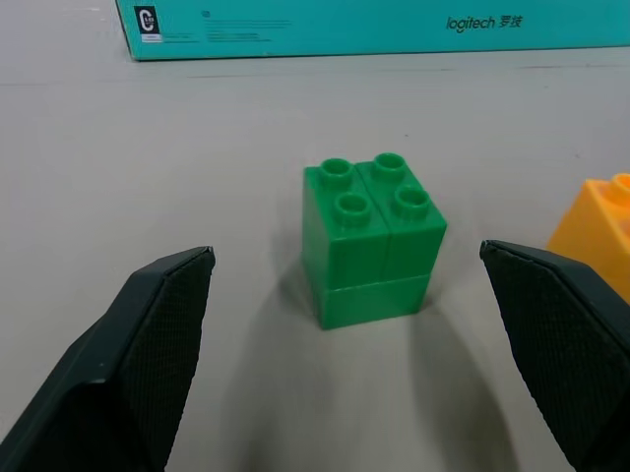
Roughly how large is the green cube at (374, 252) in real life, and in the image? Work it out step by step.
Actual size ≈ 4.5 cm
Opposite edges: (366, 162), (381, 318)
Apparent size = sqrt((381 - 366)^2 + (318 - 162)^2) = 157 px
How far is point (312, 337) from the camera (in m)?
0.105
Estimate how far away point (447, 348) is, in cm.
10.3
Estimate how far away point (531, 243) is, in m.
0.131
